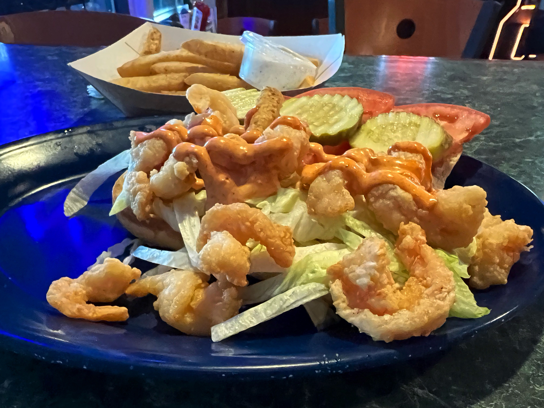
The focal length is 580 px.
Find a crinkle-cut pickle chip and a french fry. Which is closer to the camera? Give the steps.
Crinkle-cut pickle chip: at (402, 131), depth ≈ 27.7 cm
French fry: at (166, 56), depth ≈ 37.9 cm
Compare the depths: 27.7 < 37.9
Answer: crinkle-cut pickle chip
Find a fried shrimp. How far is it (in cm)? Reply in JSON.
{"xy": [386, 296], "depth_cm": 20.2}
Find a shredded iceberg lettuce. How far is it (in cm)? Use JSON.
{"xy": [268, 310], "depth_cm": 21.4}
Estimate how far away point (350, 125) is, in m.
0.278
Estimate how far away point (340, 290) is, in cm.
20.7
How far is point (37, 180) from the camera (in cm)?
29.5
